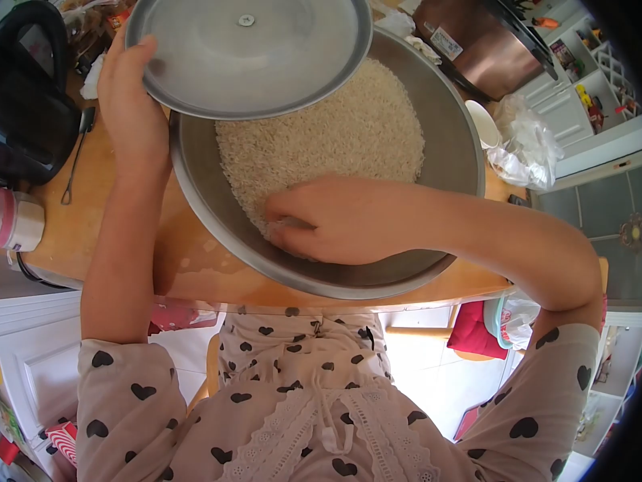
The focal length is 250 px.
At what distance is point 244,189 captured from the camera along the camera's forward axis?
226 mm

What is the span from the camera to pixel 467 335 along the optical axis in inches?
26.17

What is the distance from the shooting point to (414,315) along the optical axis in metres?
1.137

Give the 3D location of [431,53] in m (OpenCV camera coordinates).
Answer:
(0.210, -0.326, 0.310)

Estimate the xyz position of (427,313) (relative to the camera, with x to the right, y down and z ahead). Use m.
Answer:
(0.550, 0.364, 1.142)

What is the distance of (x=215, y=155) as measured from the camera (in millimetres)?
210

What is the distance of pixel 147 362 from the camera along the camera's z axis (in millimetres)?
180

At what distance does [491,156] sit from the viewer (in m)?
0.333

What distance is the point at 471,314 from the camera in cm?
68.1

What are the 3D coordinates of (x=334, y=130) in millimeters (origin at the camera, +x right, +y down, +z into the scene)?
(17, -118, 246)

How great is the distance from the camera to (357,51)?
13.2 cm

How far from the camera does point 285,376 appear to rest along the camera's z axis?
29.6 cm
